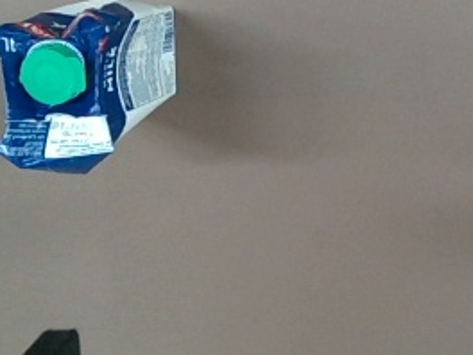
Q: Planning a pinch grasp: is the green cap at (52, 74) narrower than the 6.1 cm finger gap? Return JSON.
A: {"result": true}
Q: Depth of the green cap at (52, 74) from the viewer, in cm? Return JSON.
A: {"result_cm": 35.2}
